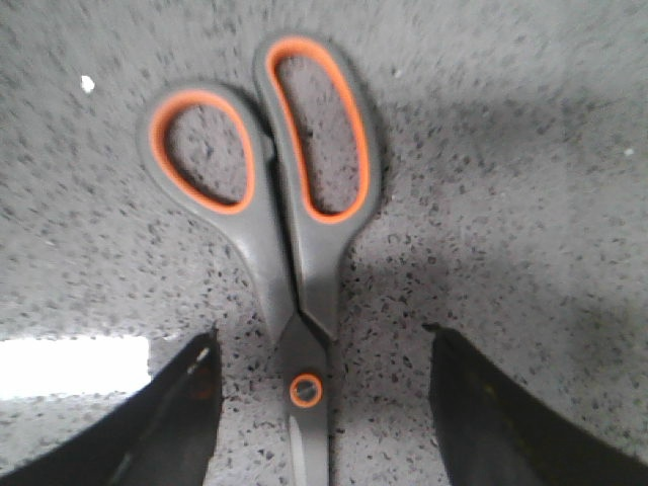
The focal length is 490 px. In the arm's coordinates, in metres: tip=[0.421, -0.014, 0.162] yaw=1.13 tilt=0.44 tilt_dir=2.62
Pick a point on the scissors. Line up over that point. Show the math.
Scissors: at (294, 267)
Where the gripper would land: (323, 337)
Offset right in the picture ≈ -0.009 m
Offset up in the picture ≈ 0.024 m
Picture right, in the arm's axes = (cos(yaw), sin(yaw)) = (cos(1.13), sin(1.13)) = (0.427, 0.904)
Picture up, in the arm's axes = (-sin(yaw), cos(yaw)) = (-0.904, 0.427)
Move = offset right × picture right + offset up × picture up = -0.009 × (0.427, 0.904) + 0.024 × (-0.904, 0.427) = (-0.026, 0.002) m
Goal = tip + move = (0.421, -0.014) + (-0.026, 0.002) = (0.395, -0.012) m
Distance to move = √((-0.026)² + 0.002²) = 0.026 m
Already lined up (within 0.02 m)? 0.026 ≥ 0.02, so no
